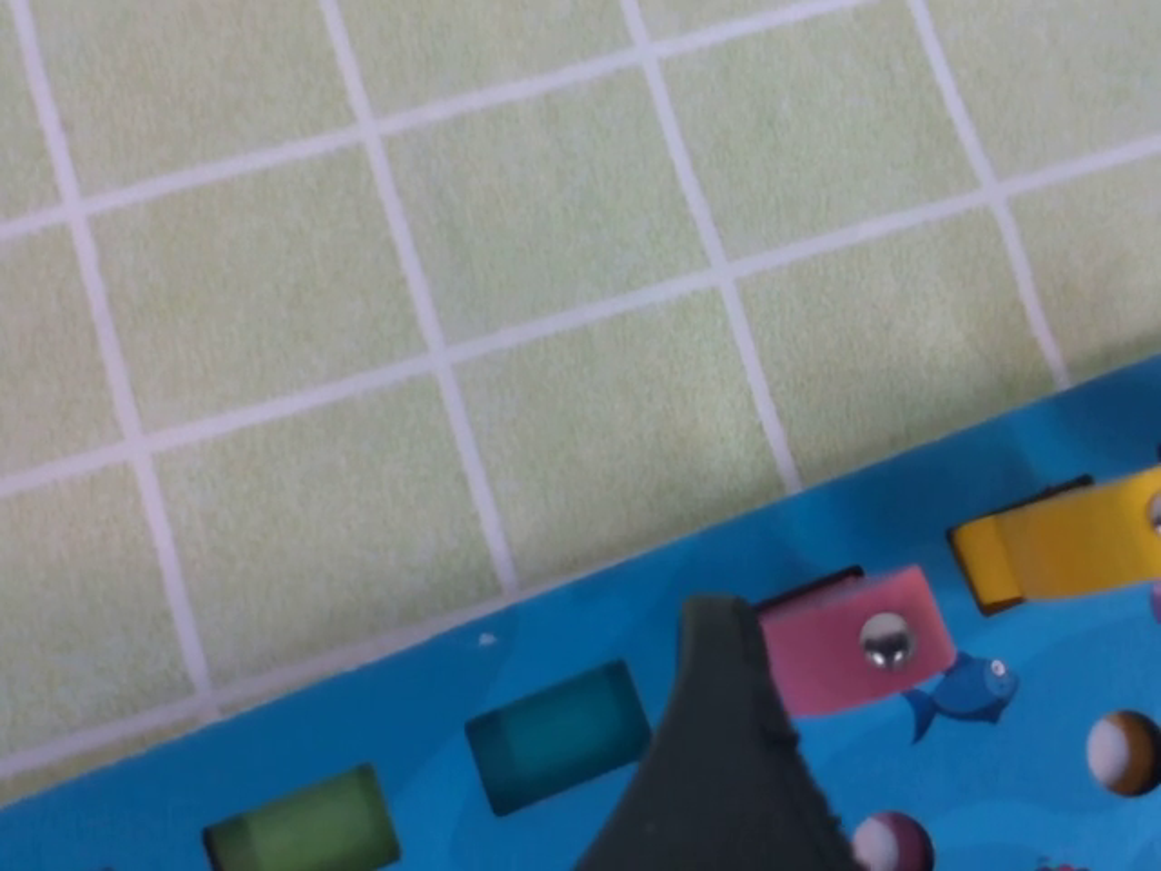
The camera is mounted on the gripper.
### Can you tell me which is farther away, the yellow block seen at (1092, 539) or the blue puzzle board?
blue puzzle board

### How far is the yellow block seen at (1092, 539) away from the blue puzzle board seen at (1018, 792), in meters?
0.047

